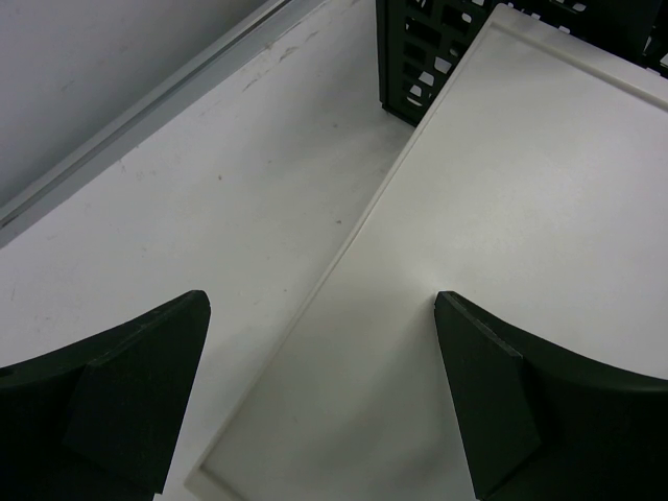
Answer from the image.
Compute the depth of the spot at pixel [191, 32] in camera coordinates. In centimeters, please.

36.8

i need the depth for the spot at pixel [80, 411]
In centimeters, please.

7.7

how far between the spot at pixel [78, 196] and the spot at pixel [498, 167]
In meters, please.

0.361

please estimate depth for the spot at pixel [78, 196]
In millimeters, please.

363

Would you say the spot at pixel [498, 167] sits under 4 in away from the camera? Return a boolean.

false

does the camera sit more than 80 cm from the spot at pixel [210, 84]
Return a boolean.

false

